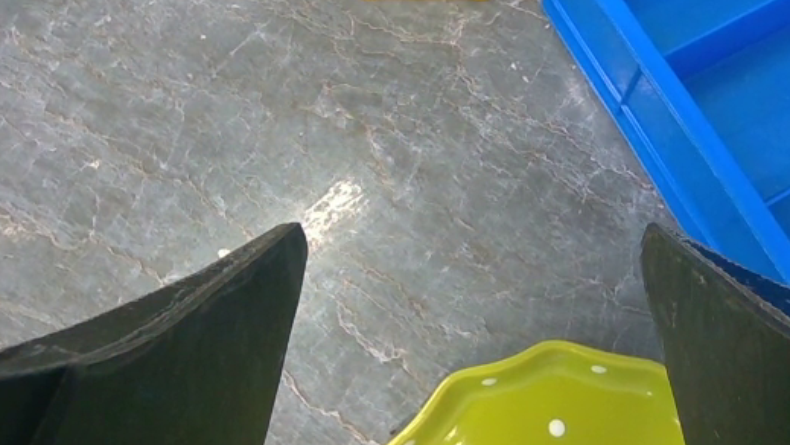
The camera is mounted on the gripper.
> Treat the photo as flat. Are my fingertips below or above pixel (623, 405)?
Above.
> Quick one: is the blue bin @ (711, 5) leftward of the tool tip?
Nope
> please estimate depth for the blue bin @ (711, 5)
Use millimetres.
Approximately 354 mm.
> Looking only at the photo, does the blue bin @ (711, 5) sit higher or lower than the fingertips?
Higher.
